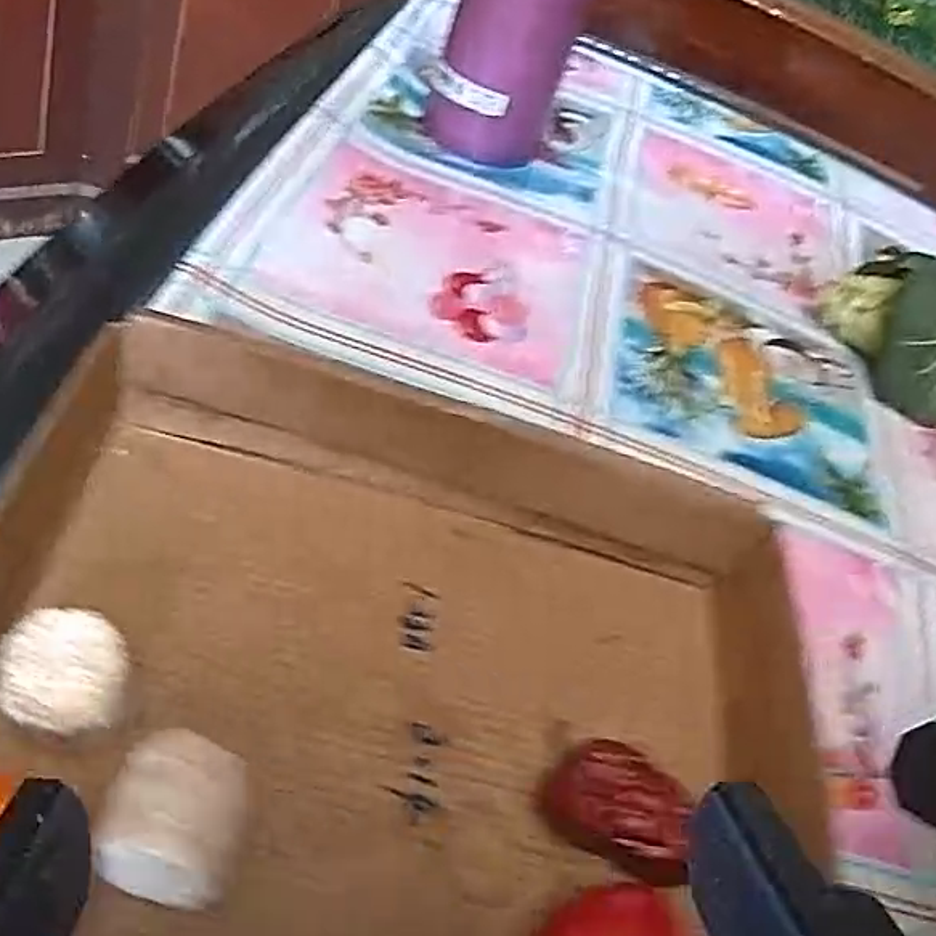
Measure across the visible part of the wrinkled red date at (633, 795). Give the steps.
True size: about 2.6 cm
Opposite edges: (599, 855), (652, 763)
Size in the image = sqrt((652 - 599)^2 + (855 - 763)^2) = 106 px
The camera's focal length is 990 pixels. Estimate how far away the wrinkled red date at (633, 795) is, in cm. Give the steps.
Distance from the camera = focal length * true size / size in the image = 990 * 2.6 / 106 = 24.3 cm
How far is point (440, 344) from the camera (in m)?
0.36
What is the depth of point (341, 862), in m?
0.22
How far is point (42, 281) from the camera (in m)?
0.33
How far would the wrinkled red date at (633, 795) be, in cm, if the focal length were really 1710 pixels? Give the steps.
Distance from the camera = focal length * true size / size in the image = 1710 * 2.6 / 106 = 41.9 cm
